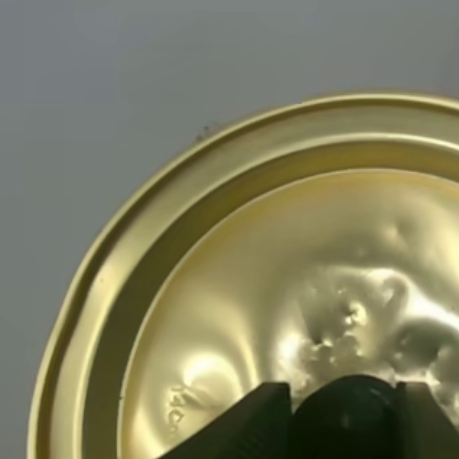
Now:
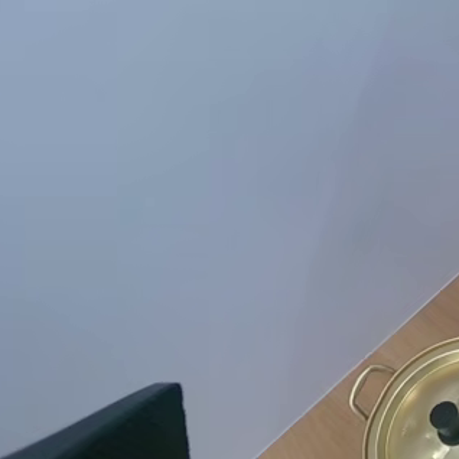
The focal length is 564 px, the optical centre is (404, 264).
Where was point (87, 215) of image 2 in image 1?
[71, 115]
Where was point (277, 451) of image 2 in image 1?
hidden
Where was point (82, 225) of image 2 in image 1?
[64, 129]
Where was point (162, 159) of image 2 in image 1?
[193, 40]
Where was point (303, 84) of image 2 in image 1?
out of view
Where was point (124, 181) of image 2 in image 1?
[132, 68]
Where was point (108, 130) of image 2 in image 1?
out of view
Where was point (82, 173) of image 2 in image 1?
[66, 52]
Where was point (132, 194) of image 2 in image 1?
[142, 88]
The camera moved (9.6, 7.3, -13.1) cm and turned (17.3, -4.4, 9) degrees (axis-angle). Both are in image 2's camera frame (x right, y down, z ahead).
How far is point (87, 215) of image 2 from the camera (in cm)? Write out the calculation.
Match in image 1: (71, 115)
Lens distortion: small
Corrected for the turn = (71, 115) rotated by (-17.3, 4.4, -9) degrees = (128, 338)
Shift in y = 338 - 215 = 123 px
Pixels from centre = 338 - 264 = 74 px
Depth = (focal length × move down - pixels from centre × move ahead) / shift = (564 × 7.3 - 74 × (-13.1)) / 123 = (4117.2 - (-969.4)) / 123 = 5086.6 / 123 = 41.4 cm
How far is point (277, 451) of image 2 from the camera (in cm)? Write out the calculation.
Match in image 1: hidden, so can't triangulate
Estimated depth ≈ 61.3 cm
